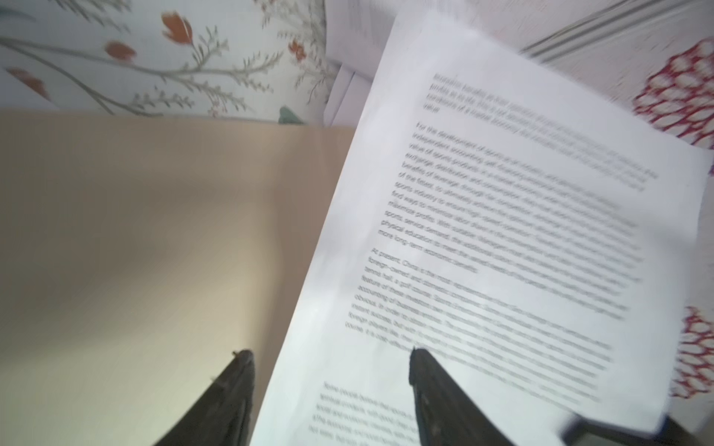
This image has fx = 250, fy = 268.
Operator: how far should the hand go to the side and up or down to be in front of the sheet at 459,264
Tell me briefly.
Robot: Move 70 mm to the right and 6 mm up.
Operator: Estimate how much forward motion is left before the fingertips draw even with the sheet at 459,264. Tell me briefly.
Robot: Approximately 51 mm.
